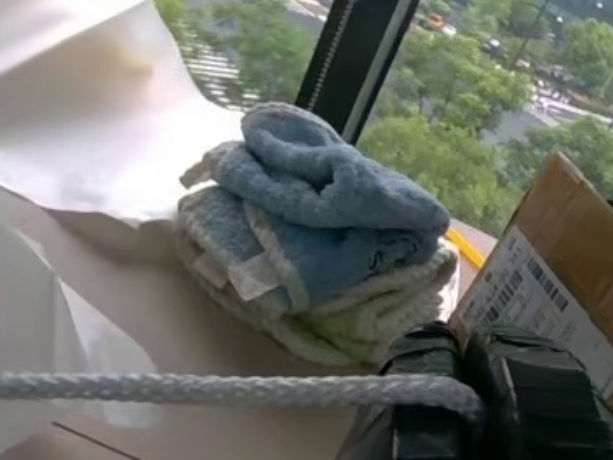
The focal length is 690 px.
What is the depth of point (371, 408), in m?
0.07
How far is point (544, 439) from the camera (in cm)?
6.3
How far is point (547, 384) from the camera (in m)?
0.07
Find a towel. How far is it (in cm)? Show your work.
Location: (303, 220)
Opposite edges: (234, 143), (367, 280)
Span in the image = sqrt((367 - 234)**2 + (280 - 143)**2) = 191 px
Real span ~ 9.7 cm
Distance = focal length * real span / span in the image = 690 * 9.7 / 191 = 35.0 cm
